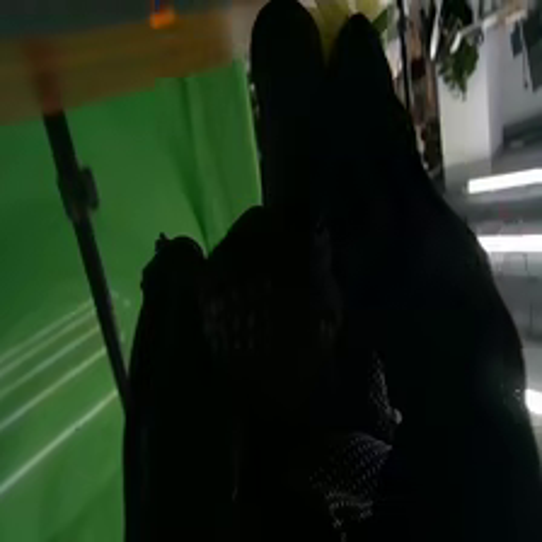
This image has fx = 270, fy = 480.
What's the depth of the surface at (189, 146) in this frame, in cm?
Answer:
About 126.6 cm.
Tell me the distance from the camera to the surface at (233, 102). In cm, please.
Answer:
The camera is 140.3 cm from the surface at (233, 102).
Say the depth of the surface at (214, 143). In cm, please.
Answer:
Maybe 134.0 cm.
